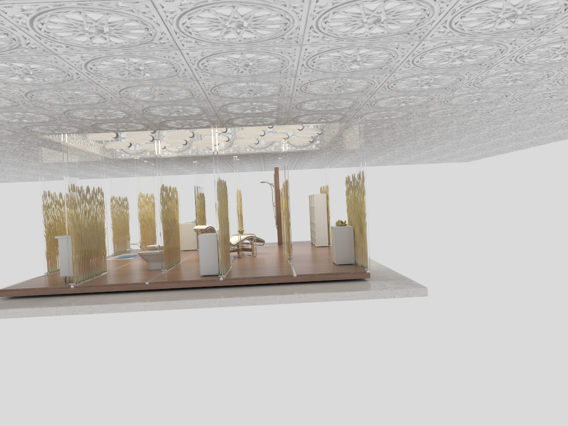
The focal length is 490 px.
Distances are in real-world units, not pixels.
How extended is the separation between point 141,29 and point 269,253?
8.47 meters

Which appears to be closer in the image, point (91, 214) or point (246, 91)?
point (246, 91)

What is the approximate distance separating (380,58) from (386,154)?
37.9 ft

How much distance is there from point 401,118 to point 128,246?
992cm

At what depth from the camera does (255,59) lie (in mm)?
5393

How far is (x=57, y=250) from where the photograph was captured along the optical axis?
34.5ft

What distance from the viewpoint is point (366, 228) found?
846cm

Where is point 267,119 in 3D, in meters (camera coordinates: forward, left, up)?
(9.12, 0.31, 1.73)

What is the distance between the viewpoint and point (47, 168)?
10232mm

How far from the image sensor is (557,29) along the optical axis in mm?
4895

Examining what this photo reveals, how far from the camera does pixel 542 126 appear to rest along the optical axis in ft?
38.8

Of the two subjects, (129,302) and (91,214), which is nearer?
(129,302)

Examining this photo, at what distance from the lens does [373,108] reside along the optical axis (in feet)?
28.3

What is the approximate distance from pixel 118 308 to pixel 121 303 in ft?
0.26

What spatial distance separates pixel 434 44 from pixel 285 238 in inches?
261

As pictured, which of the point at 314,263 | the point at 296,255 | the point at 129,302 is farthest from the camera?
the point at 296,255

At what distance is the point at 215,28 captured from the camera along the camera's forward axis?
4432mm

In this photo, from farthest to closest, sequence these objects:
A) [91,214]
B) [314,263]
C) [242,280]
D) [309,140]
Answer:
[309,140] → [314,263] → [91,214] → [242,280]

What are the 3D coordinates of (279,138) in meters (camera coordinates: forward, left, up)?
(13.54, 0.11, 2.04)

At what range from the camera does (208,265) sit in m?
8.69

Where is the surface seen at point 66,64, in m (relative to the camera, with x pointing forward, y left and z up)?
(5.27, 2.33, 1.59)

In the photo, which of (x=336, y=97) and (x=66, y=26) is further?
(x=336, y=97)

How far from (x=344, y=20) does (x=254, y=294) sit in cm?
444
